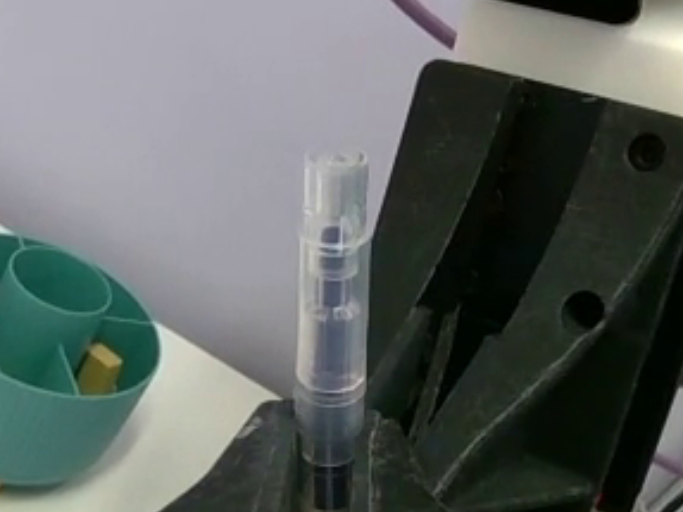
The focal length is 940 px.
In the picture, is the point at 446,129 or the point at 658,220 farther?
the point at 446,129

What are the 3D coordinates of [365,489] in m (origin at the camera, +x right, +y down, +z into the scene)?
(0.003, 0.027, 0.106)

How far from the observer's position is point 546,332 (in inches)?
6.65

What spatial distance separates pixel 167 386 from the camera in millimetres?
723

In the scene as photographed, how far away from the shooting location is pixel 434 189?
0.624 ft

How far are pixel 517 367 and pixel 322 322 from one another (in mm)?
58

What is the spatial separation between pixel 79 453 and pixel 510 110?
0.42m

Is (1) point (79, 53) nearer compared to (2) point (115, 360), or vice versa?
(2) point (115, 360)

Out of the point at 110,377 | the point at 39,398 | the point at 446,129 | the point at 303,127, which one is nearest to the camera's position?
the point at 446,129

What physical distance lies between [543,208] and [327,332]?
3.64 inches

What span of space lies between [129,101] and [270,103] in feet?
0.38

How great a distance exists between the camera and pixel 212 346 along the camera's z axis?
83.6 cm

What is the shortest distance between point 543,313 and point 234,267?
2.130 feet

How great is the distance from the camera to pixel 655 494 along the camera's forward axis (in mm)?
801

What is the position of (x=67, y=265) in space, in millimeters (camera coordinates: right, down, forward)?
(-168, 7, 579)

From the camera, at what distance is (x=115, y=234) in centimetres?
81.5

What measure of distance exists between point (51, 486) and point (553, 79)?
468mm

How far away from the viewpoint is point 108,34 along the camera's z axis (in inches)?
29.83

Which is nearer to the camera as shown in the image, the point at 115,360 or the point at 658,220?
the point at 658,220

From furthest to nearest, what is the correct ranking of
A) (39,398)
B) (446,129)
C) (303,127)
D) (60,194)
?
(60,194) > (303,127) > (39,398) > (446,129)

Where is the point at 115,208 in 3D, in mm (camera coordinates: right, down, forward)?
(-192, -39, 806)

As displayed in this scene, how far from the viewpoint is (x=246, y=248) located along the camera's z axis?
79.9 cm

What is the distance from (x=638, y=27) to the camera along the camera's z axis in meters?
0.20
